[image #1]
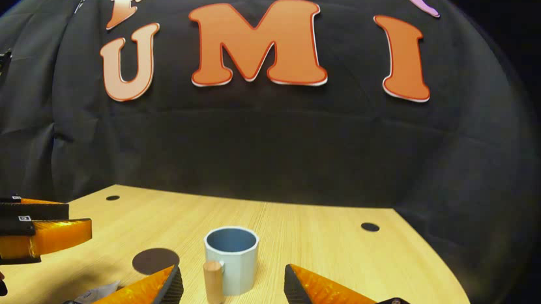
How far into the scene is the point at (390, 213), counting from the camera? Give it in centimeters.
56.4
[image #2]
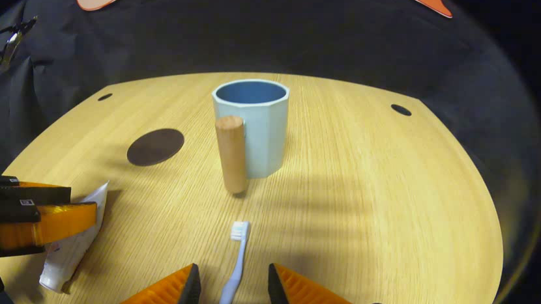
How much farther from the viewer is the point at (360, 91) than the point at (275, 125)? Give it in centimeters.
29.9
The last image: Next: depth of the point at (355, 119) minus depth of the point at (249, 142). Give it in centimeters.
16.5
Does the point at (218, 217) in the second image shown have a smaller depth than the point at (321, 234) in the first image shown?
yes
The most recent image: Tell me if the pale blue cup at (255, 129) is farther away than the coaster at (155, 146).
no
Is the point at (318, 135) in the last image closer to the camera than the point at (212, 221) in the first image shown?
yes
